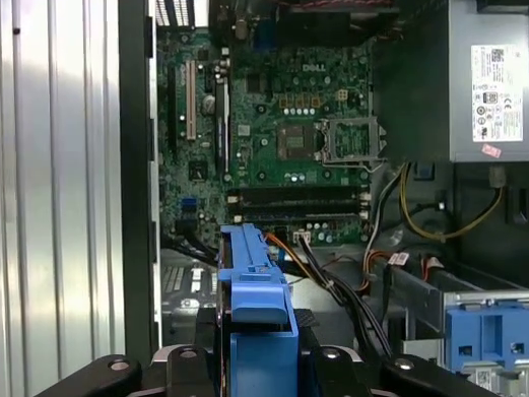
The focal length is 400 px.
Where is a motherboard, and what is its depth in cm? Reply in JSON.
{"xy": [270, 132], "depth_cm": 45.8}
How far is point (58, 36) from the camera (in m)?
0.461
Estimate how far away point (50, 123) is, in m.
0.462
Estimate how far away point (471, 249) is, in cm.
43.1
